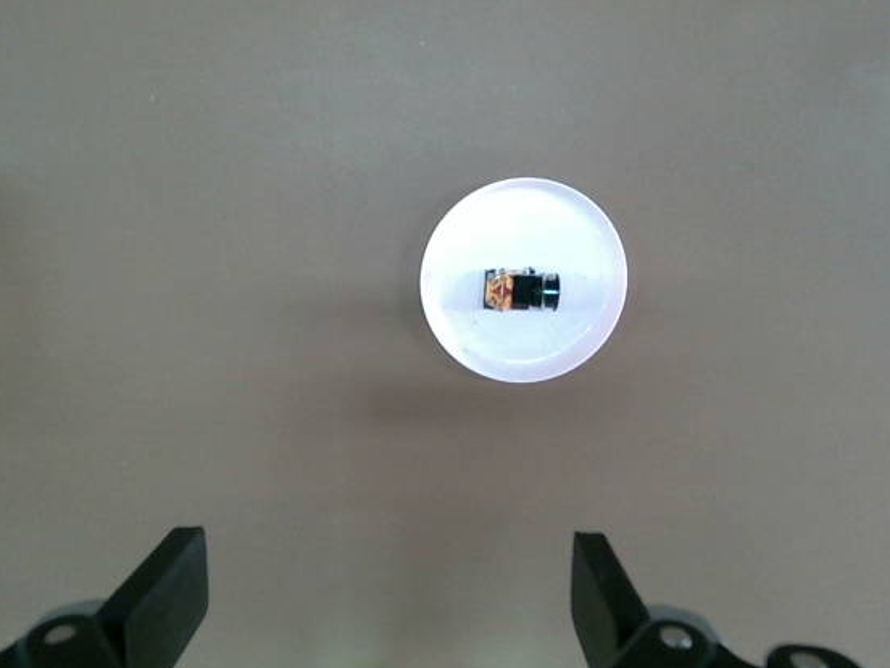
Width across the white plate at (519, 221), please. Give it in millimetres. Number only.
184
